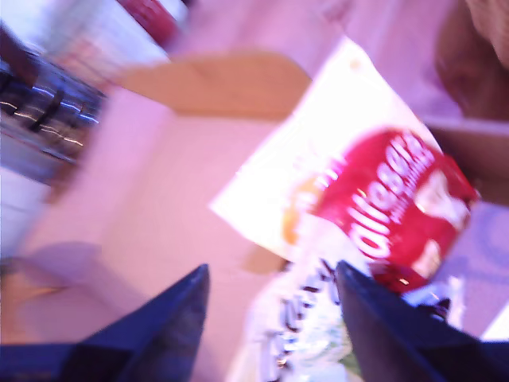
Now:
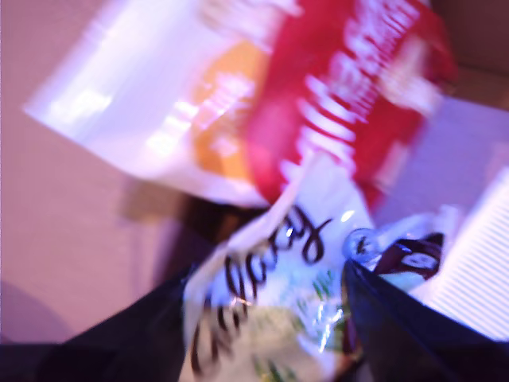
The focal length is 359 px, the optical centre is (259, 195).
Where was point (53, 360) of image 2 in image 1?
on the gripper
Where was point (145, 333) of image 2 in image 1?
on the gripper
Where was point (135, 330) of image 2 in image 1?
on the gripper
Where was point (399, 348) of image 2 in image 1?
on the gripper
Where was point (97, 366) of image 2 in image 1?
on the gripper
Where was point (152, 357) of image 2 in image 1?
on the gripper
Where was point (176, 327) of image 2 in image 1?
on the gripper
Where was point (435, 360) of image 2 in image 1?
on the gripper
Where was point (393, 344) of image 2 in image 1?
on the gripper
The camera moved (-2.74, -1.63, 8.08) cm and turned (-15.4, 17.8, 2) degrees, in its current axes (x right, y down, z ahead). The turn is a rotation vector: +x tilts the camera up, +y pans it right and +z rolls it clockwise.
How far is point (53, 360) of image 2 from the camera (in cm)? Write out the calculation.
In image 1: it moves with the camera, so can't triangulate
Estimated depth ≈ 5.6 cm
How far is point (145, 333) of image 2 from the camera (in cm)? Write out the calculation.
In image 1: it moves with the camera, so can't triangulate
Estimated depth ≈ 8.7 cm
